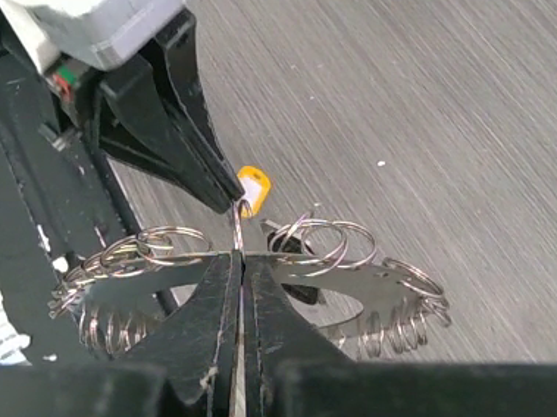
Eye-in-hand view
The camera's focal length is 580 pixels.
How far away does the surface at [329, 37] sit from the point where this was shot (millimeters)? about 497mm
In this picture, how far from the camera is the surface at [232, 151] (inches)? about 18.1in
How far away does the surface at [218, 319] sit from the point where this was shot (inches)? about 3.9in
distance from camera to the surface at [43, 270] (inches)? about 16.7in
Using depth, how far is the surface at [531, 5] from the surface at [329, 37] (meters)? about 0.181m
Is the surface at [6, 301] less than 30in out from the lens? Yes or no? yes
